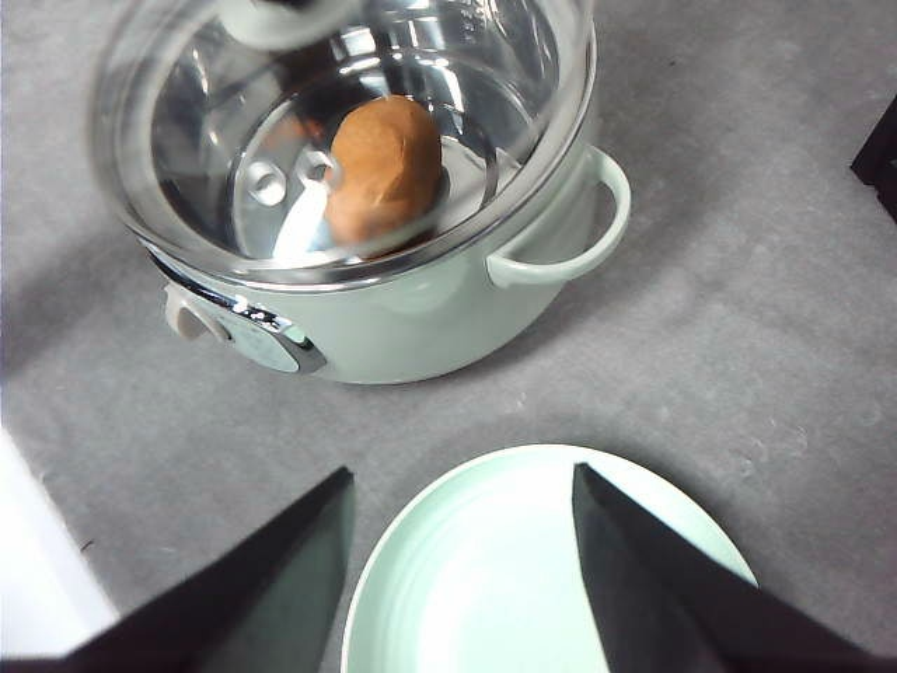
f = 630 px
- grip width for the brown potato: 5.5 centimeters
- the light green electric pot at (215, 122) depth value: 37.1 centimeters
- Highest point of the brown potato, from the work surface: 10.4 centimeters
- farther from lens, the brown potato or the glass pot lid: The glass pot lid
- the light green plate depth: 33.0 centimeters
